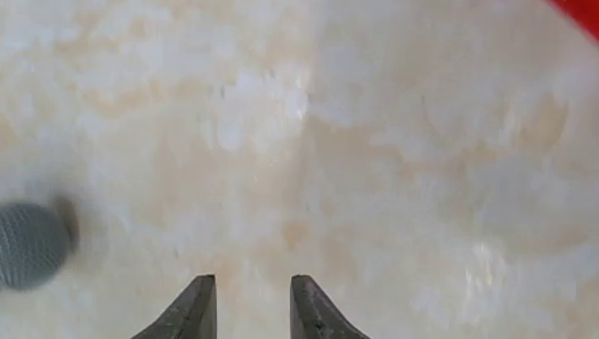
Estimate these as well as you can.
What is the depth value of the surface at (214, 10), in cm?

Around 27.1 cm

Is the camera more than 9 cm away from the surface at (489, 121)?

Yes

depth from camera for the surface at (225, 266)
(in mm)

Around 285 mm

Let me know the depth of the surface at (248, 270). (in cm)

Around 27.9 cm

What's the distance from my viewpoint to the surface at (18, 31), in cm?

Around 34.0 cm

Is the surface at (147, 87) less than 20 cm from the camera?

No

